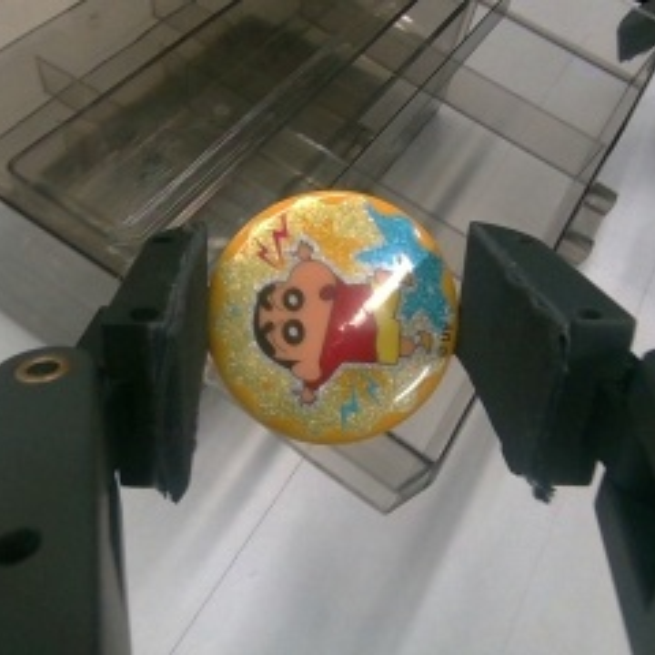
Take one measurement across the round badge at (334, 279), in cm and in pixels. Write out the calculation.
True size ≈ 4.4 cm
Edge pixels: (334, 192), (334, 440)
Size in pixels = 440 − 192 = 248 px
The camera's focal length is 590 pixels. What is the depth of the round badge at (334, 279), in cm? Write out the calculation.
Depth = focal length × true size ÷ size in pixels = 590 × 4.4 ÷ 248 = 10.5 cm
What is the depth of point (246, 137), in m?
0.164
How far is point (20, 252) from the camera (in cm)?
16.6
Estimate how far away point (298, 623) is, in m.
0.195
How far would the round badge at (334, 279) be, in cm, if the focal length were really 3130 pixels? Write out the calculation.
Depth = focal length × true size ÷ size in pixels = 3130 × 4.4 ÷ 248 = 55.5 cm
